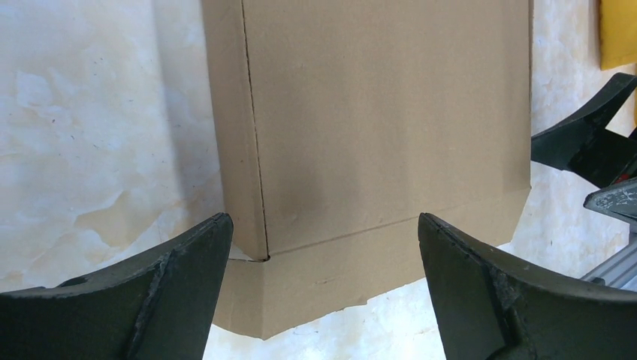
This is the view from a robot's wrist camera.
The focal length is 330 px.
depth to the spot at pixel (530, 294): 6.8 cm
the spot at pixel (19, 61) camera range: 16.0 cm
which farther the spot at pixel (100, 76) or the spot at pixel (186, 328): the spot at pixel (100, 76)
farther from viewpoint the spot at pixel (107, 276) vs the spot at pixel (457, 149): the spot at pixel (457, 149)
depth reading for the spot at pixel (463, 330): 10.1 cm
